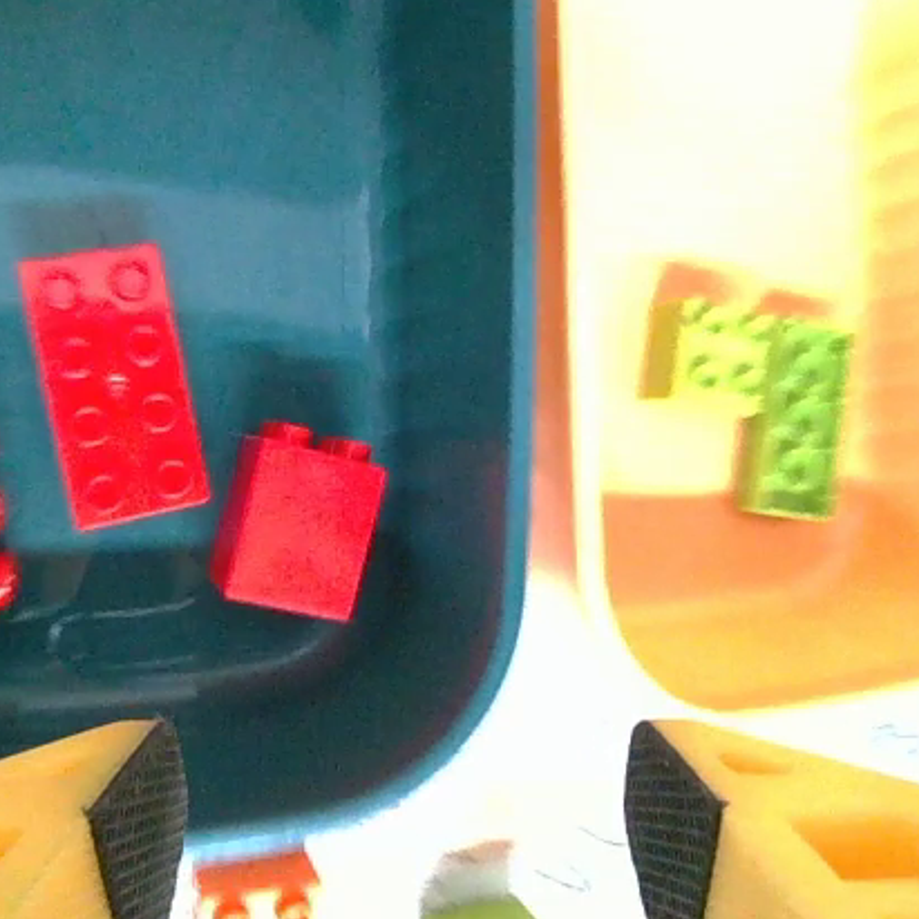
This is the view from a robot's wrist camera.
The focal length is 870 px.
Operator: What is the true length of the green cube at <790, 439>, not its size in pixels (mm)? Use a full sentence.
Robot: Judging from the image, the green cube at <790, 439> is about 63 mm long.
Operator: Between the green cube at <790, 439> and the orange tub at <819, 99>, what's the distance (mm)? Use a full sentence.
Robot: Going straight from the green cube at <790, 439> to the orange tub at <819, 99> covers 117 mm.
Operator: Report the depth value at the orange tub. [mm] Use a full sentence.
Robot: The camera's distance to the orange tub comes out to 293 mm.
